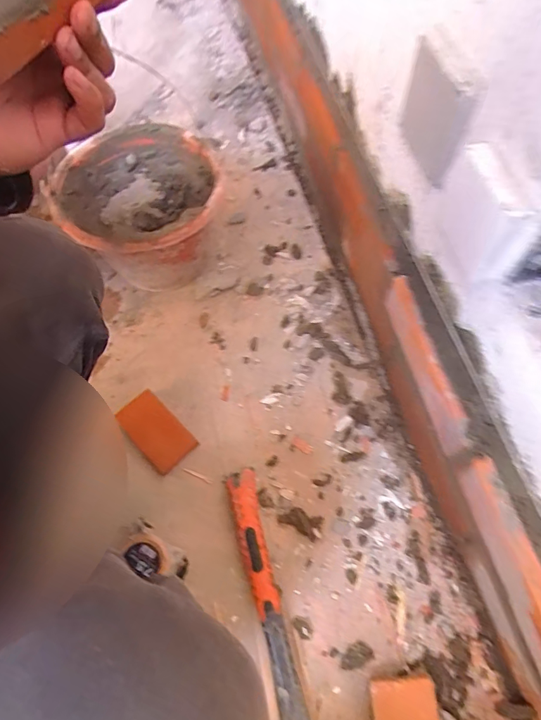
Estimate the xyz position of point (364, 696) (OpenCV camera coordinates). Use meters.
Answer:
(0.099, 0.356, 0.443)

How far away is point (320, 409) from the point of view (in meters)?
0.59

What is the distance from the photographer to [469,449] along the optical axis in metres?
0.44

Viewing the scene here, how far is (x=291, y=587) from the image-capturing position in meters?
0.49

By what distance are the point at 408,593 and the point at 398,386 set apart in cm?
25.1

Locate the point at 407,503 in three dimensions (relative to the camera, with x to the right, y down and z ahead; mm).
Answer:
(172, 182, 529)

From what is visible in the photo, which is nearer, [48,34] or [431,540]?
[48,34]

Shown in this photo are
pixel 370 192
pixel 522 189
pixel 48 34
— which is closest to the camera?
pixel 48 34

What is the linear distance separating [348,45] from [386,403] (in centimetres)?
54.8

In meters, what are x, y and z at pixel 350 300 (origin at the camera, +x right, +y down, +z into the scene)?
(0.128, -0.095, 0.672)

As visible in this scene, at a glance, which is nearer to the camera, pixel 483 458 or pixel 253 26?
pixel 483 458

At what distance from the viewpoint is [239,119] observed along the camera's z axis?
0.88 meters

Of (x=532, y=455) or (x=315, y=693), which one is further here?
(x=315, y=693)

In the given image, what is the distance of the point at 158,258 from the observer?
59.2 centimetres

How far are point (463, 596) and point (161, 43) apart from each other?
55.49 inches

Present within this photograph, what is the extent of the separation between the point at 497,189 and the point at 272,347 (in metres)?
0.37

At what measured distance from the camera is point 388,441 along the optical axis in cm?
56.6

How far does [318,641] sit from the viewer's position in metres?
0.47

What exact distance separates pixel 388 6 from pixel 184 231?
1.138 feet

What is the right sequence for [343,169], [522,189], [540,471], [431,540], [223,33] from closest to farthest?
[522,189] → [540,471] → [431,540] → [343,169] → [223,33]

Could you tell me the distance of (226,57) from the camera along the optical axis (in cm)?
97.4

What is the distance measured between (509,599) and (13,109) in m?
0.57

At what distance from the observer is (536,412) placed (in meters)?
0.38
